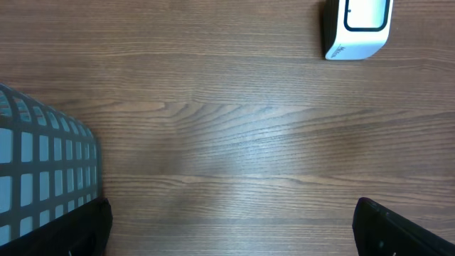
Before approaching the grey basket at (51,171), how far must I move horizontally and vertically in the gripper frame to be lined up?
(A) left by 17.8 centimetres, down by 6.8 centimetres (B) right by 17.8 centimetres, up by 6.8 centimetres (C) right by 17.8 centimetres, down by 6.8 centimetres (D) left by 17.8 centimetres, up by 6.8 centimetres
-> A
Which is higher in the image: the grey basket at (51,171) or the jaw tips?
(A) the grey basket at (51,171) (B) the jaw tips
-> A
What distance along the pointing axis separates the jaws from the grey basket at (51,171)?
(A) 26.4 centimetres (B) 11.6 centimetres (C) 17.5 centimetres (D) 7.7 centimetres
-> B
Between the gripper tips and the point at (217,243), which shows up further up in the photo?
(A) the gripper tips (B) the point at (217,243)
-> A
